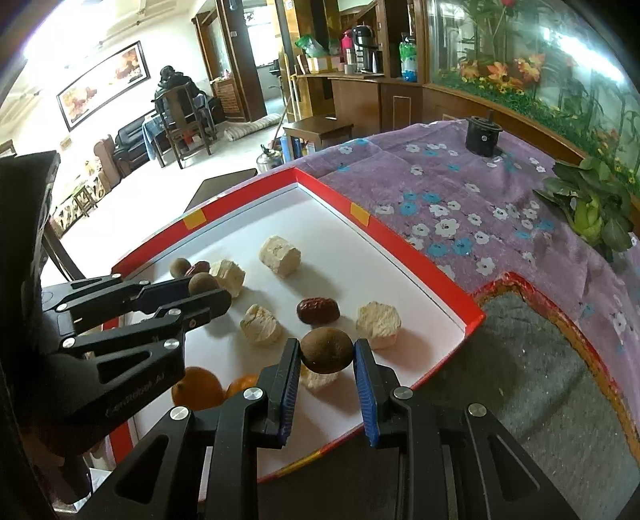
**Question:** How wide is the brown fruit seen at [327, 349] from the gripper's point of view in cm? Leave out the unit.
**Answer:** 2.4

**Question:** Out of the black cylindrical pot seen at [483, 132] and the brown fruit seen at [327, 349], which one is the farther away?
**Answer:** black cylindrical pot

